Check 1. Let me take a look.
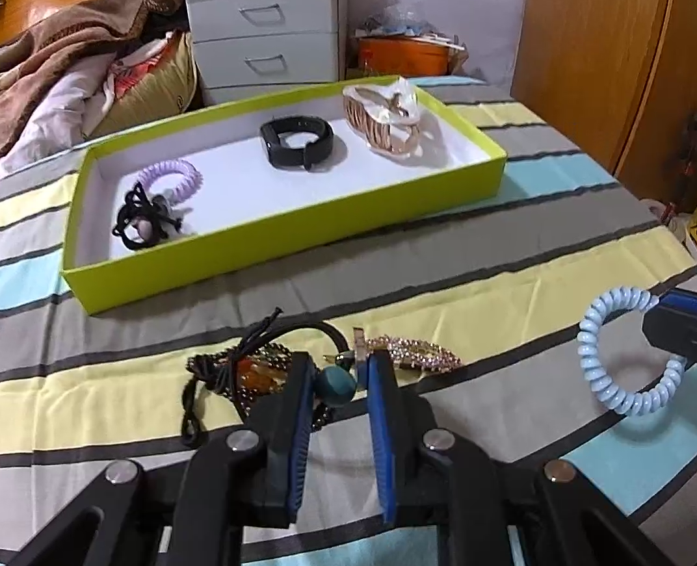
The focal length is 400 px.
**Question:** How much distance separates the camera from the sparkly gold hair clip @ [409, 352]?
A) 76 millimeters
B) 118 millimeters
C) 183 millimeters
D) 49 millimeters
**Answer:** C)

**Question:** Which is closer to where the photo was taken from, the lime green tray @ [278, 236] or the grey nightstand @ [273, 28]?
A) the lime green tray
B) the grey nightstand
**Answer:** A)

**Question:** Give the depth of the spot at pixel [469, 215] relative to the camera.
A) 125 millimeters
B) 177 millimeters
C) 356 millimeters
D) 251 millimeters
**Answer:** D)

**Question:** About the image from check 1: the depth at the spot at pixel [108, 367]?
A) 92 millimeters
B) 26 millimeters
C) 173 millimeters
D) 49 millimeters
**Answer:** C)

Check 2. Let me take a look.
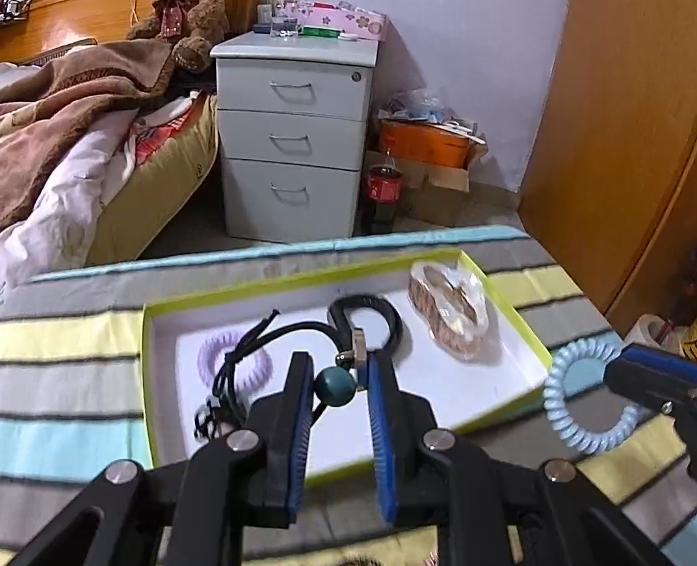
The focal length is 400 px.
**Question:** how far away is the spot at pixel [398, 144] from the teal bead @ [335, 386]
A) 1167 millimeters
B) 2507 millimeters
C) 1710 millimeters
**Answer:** A)

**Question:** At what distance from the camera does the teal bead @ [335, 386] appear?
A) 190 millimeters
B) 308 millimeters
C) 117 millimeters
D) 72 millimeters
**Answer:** C)

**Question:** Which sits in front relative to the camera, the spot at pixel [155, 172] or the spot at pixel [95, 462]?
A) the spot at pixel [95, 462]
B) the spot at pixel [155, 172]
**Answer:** A)

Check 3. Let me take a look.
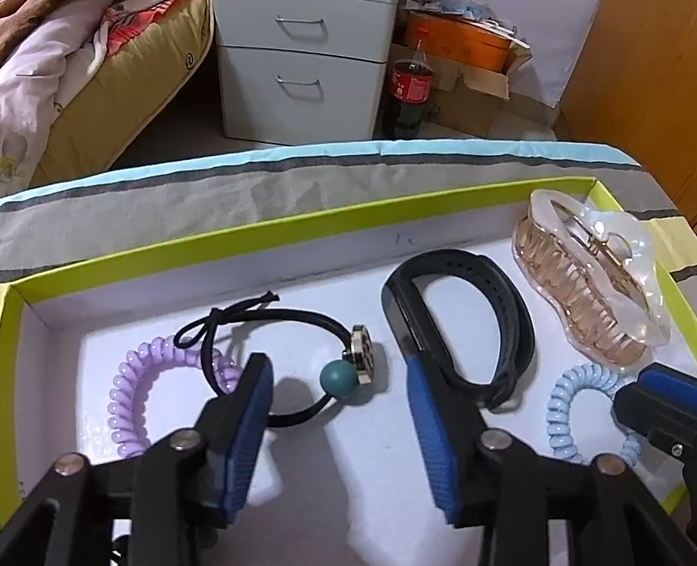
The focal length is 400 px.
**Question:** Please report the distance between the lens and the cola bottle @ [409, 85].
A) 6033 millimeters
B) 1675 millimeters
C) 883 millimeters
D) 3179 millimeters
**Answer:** C)

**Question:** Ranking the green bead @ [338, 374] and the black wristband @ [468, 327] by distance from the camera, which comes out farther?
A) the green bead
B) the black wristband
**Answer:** B)

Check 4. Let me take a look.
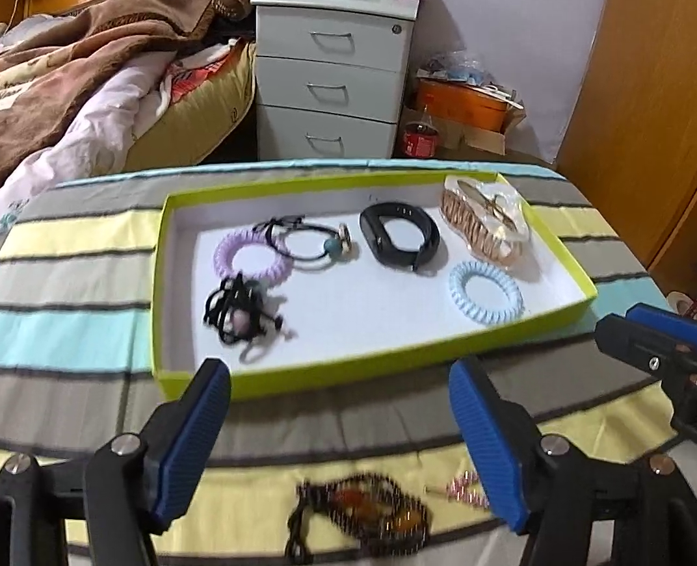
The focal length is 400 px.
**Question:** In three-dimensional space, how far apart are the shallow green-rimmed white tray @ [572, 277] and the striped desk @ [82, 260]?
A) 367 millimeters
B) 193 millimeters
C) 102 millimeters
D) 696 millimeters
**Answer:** A)

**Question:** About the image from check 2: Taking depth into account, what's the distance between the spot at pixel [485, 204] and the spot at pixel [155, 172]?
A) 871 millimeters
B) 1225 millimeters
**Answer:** B)

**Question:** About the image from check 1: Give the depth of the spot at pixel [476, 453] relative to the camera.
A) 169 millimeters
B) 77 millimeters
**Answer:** B)

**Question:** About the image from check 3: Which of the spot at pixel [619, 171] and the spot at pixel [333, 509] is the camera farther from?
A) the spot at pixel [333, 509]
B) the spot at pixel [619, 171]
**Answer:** B)

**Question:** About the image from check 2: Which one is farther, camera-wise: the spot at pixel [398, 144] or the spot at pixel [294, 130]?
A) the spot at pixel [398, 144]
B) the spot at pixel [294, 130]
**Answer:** A)

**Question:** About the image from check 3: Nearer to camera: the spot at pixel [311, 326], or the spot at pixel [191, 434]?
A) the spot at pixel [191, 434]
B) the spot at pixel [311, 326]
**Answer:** A)

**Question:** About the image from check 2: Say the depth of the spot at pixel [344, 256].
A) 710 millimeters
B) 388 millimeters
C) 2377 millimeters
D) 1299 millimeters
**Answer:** B)

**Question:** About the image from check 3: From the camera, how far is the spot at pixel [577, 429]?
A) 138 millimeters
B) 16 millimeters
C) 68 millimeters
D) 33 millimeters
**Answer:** A)

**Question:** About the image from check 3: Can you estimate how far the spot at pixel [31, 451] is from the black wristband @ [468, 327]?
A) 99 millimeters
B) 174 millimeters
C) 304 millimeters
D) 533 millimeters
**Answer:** B)

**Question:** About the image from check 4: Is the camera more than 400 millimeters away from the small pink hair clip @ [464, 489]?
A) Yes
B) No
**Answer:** B)

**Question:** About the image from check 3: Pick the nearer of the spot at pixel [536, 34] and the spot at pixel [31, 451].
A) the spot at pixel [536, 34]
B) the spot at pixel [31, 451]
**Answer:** B)

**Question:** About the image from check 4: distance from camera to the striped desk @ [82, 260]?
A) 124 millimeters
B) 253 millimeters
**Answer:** B)

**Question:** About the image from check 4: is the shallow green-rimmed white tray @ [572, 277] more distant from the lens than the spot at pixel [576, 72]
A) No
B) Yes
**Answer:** A)

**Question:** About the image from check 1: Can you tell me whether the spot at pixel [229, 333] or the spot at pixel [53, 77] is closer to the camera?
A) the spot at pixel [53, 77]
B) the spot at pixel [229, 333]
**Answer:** B)

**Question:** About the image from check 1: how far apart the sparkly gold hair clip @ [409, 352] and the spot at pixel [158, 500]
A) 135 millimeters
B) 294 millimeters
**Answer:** A)

